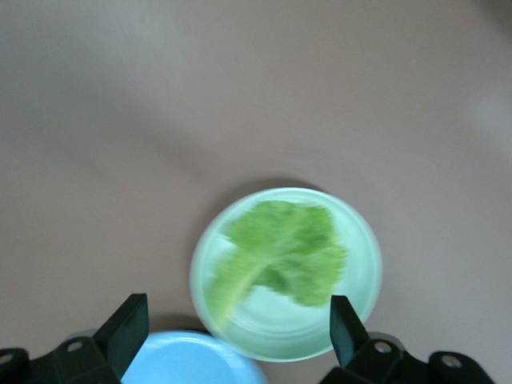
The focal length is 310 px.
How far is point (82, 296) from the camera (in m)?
0.34
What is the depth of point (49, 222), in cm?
32.8
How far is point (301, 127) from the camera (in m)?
0.33
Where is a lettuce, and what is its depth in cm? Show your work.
Location: (289, 252)
Edges: (214, 270), (338, 244)
Size in pixels = √((338 - 214)² + (270 - 244)²) = 127 px
Physical size ≈ 13.8 cm
Distance from the camera = focal length × physical size / size in pixels = 310 × 13.8 / 127 = 33.7 cm
